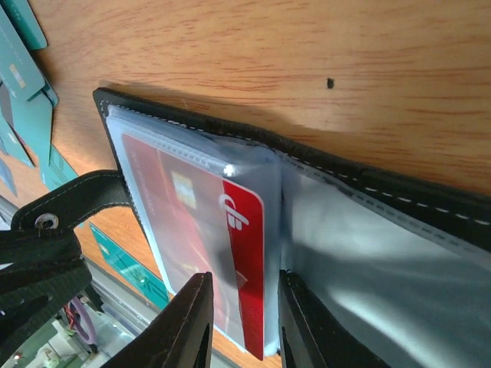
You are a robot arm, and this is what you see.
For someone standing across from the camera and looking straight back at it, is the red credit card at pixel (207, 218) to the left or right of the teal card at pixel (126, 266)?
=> left
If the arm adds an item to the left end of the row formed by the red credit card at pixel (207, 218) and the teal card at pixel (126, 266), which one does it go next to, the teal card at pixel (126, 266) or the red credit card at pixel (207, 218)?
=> the teal card
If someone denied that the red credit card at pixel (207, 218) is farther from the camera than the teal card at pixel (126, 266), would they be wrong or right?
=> right
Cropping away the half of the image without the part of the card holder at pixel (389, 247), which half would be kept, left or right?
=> right
